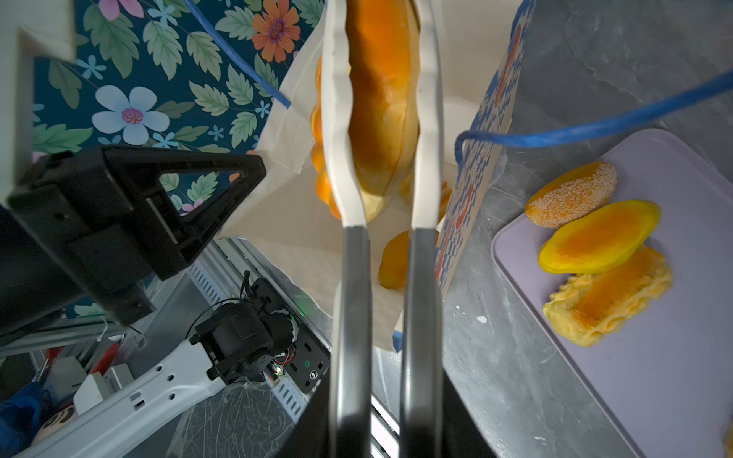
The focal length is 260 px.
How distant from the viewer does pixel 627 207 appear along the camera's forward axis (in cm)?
28.3

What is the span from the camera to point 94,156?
0.105 metres

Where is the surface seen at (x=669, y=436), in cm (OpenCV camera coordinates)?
(32.8, 23.4, 29.4)

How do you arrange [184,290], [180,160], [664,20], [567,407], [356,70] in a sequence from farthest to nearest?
[184,290] → [664,20] → [567,407] → [180,160] → [356,70]

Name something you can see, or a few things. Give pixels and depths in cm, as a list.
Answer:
- sesame bun [571,194]: 31.1 cm
- smooth oval bun [598,237]: 29.3 cm
- lilac tray [674,377]: 30.1 cm
- frilled pastry [611,293]: 29.6 cm

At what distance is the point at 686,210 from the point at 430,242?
0.447m

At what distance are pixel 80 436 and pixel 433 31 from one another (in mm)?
422

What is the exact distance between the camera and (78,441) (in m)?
0.241

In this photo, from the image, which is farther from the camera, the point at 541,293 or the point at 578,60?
the point at 578,60

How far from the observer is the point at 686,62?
34.8 centimetres

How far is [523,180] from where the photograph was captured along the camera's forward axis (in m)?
0.383

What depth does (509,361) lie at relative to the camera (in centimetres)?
35.5

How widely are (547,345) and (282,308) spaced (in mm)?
413

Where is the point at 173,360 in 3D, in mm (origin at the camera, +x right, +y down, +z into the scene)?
(-240, 149, 293)

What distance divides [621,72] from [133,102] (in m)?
0.717

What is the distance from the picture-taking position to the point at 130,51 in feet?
1.157

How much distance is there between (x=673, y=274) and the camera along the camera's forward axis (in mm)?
317
